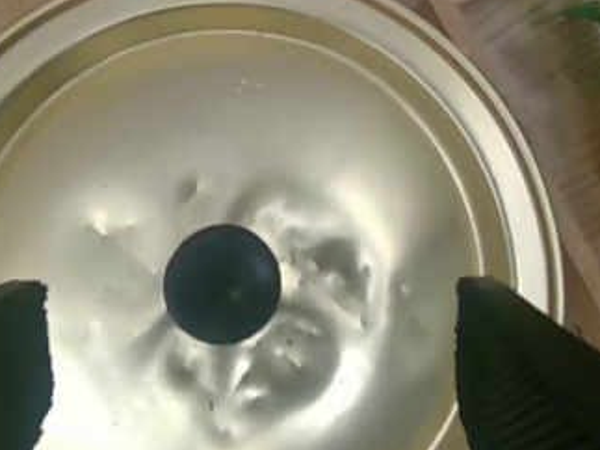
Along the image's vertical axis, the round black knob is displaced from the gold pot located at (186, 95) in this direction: down.
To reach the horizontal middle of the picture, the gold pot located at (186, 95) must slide right.
